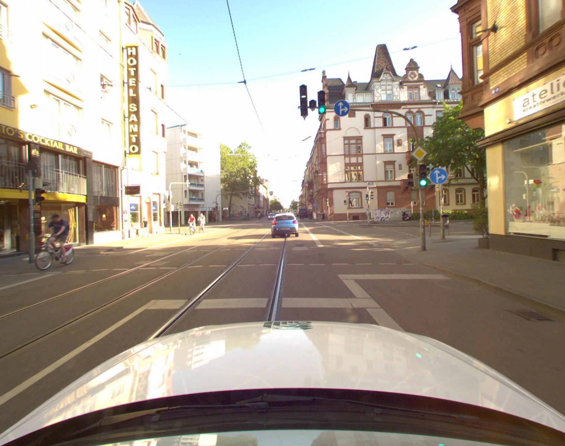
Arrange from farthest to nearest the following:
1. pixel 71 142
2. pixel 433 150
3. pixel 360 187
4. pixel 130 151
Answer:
1. pixel 360 187
2. pixel 433 150
3. pixel 130 151
4. pixel 71 142

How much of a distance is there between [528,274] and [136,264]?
1059 centimetres

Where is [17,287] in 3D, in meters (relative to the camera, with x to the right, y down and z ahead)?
(-6.37, 1.52, 7.14)

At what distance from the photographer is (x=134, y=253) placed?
42.0ft

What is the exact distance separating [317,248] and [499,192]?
256 inches

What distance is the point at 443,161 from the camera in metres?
32.2

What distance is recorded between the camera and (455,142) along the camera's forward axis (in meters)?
30.4

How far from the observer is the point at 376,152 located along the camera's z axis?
42.7 meters

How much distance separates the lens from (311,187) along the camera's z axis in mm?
75867

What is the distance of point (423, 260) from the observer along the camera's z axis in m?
9.10

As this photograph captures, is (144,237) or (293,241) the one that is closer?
(293,241)

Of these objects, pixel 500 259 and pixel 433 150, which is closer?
pixel 500 259

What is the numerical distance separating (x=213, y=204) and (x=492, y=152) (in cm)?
5769

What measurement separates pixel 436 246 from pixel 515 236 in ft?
10.5

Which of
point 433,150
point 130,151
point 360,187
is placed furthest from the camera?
point 360,187

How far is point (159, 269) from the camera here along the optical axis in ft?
28.6

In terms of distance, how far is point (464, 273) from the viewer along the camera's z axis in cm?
680

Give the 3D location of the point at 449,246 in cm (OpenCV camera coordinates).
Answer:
(616, 83, 1082)

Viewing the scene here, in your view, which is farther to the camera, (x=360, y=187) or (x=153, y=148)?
(x=360, y=187)

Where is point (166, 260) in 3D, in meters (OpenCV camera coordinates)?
(-4.07, 1.29, 10.39)

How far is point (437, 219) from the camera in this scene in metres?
34.9

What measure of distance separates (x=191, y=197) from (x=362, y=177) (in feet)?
107

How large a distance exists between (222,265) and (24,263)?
7910 mm
